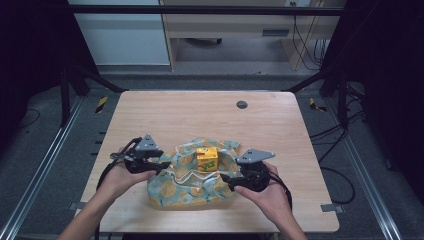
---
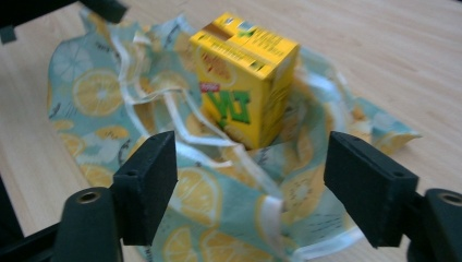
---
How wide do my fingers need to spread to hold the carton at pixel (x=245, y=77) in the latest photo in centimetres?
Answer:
7.8 centimeters.
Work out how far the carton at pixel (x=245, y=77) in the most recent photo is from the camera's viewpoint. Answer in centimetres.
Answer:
14.8 centimeters.
